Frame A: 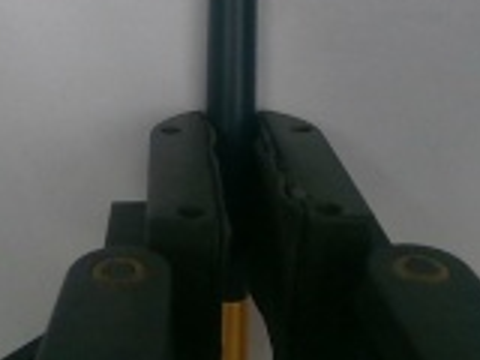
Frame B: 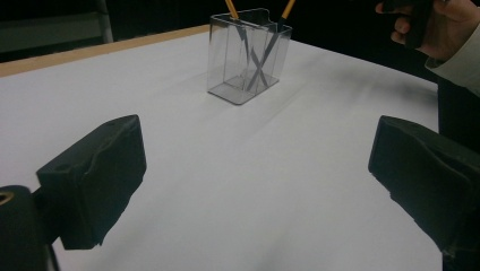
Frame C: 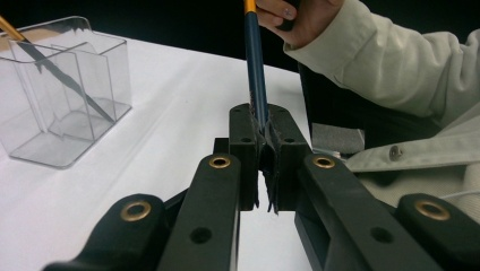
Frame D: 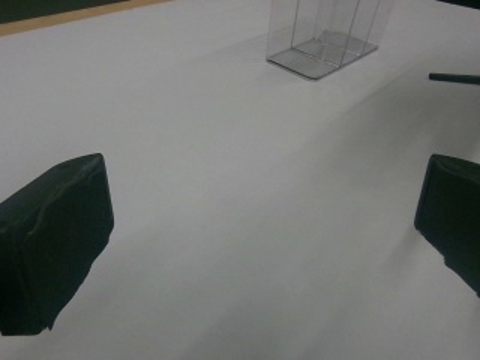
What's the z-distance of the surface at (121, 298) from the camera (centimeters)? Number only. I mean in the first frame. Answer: 6.2
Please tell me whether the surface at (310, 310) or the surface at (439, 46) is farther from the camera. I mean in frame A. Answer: surface at (439, 46)
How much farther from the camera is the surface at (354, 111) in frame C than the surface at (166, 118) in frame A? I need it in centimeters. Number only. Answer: 36.4
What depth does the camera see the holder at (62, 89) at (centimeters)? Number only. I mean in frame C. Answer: 19.9
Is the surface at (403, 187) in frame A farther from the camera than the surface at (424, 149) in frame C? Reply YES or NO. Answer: NO
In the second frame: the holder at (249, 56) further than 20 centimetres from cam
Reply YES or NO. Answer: YES
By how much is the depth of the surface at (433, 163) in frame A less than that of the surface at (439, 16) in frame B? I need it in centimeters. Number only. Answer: 24.4
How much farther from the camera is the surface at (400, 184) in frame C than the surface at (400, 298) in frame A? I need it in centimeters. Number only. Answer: 19.5
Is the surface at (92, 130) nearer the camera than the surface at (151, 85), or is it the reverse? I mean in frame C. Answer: surface at (92, 130)
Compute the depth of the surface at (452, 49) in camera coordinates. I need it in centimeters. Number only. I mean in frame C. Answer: 34.2
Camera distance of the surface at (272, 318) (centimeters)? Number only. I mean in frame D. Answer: 13.4
